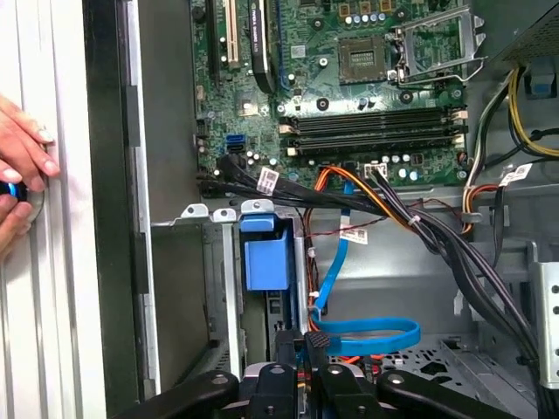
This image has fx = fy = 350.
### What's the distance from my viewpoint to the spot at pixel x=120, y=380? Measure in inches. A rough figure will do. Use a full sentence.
From the viewpoint of this photo, the spot at pixel x=120, y=380 is 7 in away.

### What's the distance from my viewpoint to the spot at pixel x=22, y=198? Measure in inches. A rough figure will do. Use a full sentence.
From the viewpoint of this photo, the spot at pixel x=22, y=198 is 14 in away.

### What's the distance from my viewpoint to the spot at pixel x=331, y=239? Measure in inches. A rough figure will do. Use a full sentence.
From the viewpoint of this photo, the spot at pixel x=331, y=239 is 13 in away.

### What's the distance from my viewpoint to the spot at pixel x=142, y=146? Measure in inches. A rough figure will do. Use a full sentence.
From the viewpoint of this photo, the spot at pixel x=142, y=146 is 7 in away.

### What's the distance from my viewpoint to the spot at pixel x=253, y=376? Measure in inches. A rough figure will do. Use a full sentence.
From the viewpoint of this photo, the spot at pixel x=253, y=376 is 5 in away.

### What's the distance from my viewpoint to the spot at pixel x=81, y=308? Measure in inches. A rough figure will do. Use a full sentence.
From the viewpoint of this photo, the spot at pixel x=81, y=308 is 14 in away.

